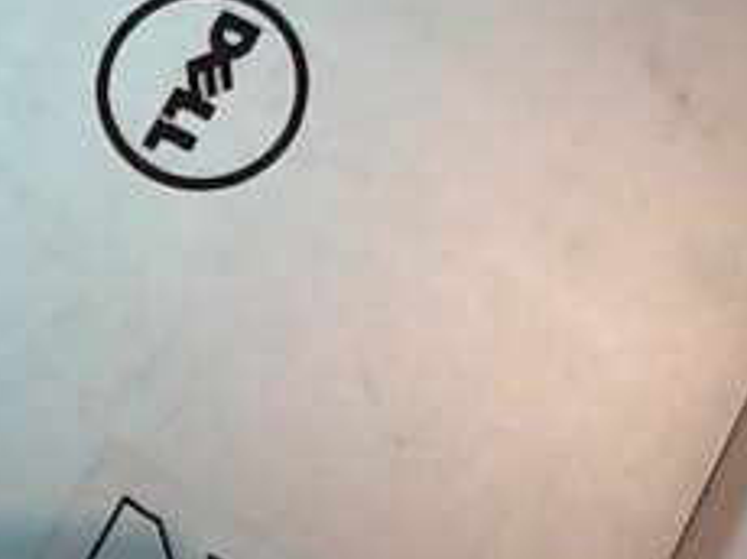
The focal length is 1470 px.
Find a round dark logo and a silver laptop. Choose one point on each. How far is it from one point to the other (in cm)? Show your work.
Round dark logo: pixel (202, 69), depth ≈ 27.8 cm
Silver laptop: pixel (280, 4), depth ≈ 28.0 cm
Gap across the image ≈ 1.9 cm
Depth gap = 28.0 - 27.8 = 0.2 cm
Total distance = √(gap across the image² + depth gap²) = √(1.9² + 0.2²) = 1.9 cm
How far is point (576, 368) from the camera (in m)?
0.261
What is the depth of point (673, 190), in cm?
26.8
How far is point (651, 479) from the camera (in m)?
0.256
